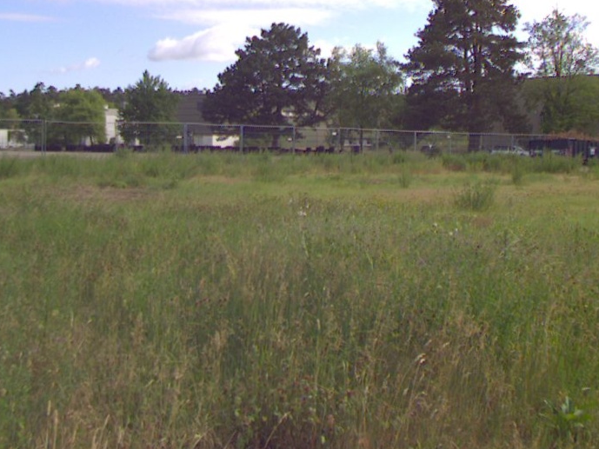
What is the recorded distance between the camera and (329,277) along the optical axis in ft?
21.9

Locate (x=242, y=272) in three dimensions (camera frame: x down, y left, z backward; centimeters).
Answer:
(35, 46, -674)

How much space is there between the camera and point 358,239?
7.83 m

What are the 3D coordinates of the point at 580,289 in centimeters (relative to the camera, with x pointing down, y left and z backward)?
(45, -208, -680)

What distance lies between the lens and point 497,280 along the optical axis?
690 centimetres

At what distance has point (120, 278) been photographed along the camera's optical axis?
266 inches

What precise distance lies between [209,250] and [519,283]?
8.55 feet

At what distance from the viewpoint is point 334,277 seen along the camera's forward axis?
667cm

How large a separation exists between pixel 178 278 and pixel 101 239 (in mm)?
2618

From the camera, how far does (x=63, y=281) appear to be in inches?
274

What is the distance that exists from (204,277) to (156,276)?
1.33ft

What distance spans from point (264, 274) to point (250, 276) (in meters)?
0.26

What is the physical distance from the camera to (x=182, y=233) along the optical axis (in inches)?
390

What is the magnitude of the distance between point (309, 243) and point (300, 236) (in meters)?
0.88

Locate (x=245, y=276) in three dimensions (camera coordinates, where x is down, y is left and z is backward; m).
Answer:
(0.38, 0.43, -6.63)

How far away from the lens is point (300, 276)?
6.63m

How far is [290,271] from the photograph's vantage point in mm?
6533

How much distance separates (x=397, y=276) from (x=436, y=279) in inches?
22.0
